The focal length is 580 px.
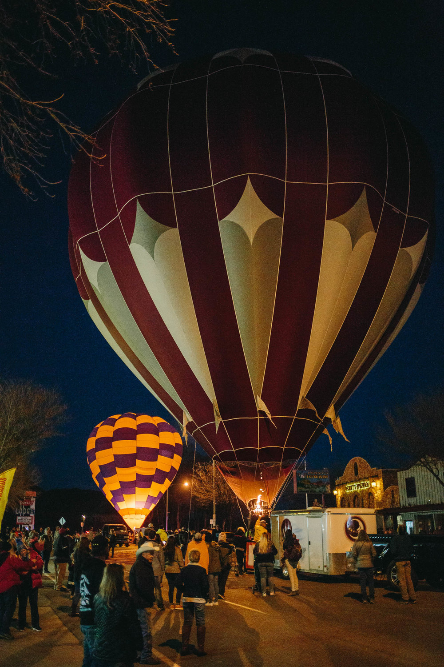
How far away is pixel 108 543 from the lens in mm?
6383

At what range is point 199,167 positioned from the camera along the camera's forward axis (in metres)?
14.8

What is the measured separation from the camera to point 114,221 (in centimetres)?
1602

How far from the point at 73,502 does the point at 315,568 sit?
2684 inches

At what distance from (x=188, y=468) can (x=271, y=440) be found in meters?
53.6

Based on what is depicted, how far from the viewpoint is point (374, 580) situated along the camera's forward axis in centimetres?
1588

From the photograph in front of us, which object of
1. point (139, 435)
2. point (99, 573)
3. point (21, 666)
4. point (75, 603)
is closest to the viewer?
point (99, 573)

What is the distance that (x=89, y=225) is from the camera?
1692 cm

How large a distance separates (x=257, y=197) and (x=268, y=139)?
1.55 meters

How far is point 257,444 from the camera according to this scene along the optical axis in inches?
601

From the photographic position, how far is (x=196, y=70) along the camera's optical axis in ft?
51.9

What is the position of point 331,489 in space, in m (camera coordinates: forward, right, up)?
(60.94, 11.54, -16.41)

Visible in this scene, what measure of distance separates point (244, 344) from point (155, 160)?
211 inches

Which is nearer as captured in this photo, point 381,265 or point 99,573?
point 99,573

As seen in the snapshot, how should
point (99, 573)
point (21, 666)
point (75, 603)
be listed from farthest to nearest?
point (75, 603), point (21, 666), point (99, 573)

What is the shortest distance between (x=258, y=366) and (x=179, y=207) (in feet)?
15.2

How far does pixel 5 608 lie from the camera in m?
8.48

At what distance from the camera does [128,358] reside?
1878cm

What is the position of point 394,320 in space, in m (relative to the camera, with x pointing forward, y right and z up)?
(17.64, 5.27, 0.40)

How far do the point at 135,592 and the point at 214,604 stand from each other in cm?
476

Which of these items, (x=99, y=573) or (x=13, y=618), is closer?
(x=99, y=573)

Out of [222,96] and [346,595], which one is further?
[222,96]

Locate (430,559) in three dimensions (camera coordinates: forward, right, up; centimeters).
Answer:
(1419, 513, -554)
